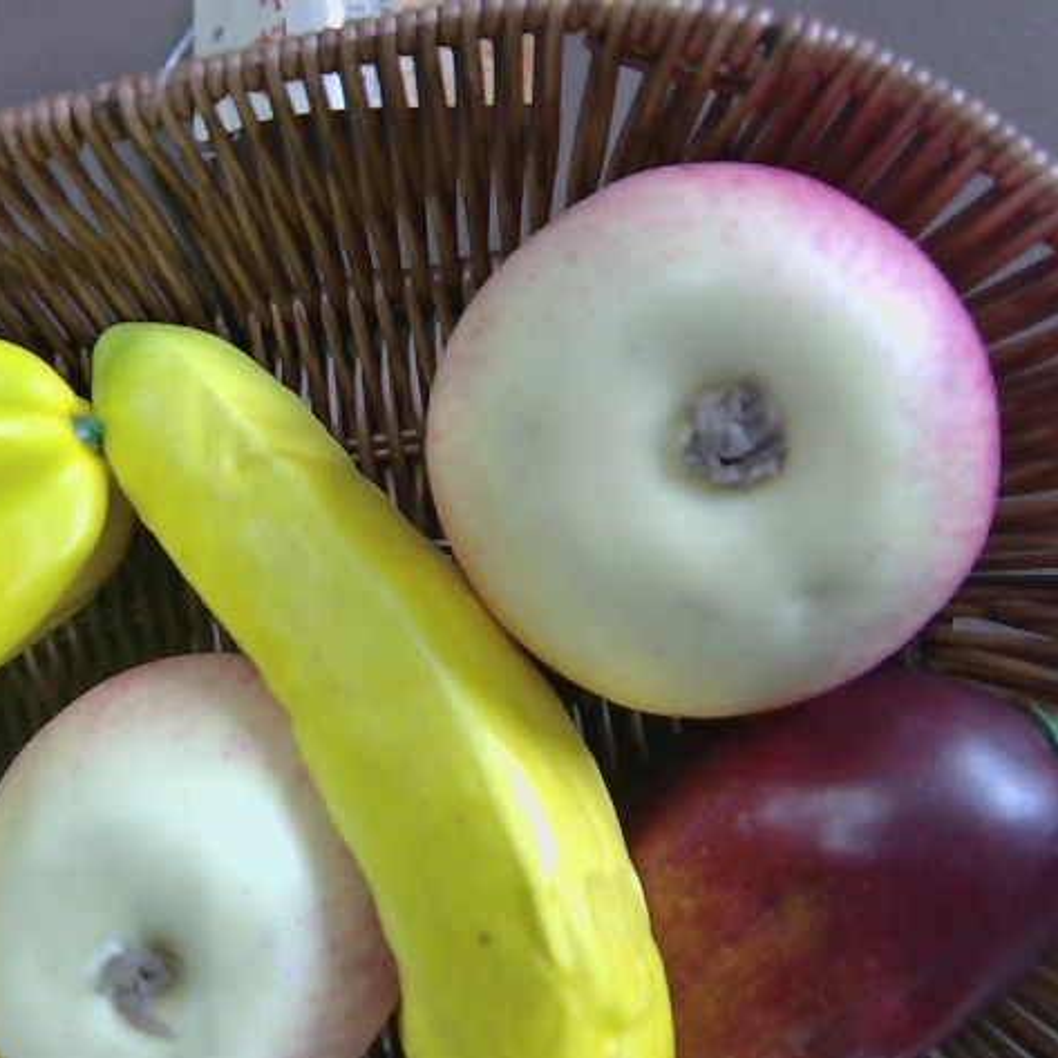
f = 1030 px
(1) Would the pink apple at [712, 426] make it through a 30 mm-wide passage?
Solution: no
